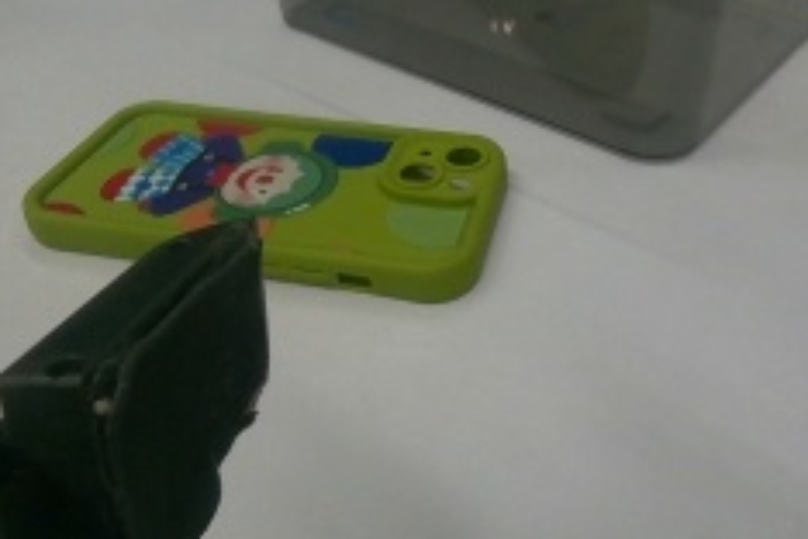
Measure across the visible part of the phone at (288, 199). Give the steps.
Physical span ≈ 15.6 cm
Edges: (45, 172), (495, 222)
Apparent span = √((495 − 45)² + (222 − 172)²) = 453 px
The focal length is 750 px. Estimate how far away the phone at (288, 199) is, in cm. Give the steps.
Depth = focal length × physical span ÷ apparent span = 750 × 15.6 ÷ 453 = 25.8 cm
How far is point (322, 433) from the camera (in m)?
0.190
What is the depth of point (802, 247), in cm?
24.4
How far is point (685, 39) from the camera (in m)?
0.250
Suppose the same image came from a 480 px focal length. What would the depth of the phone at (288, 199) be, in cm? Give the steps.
Depth = focal length × physical span ÷ apparent span = 480 × 15.6 ÷ 453 = 16.5 cm
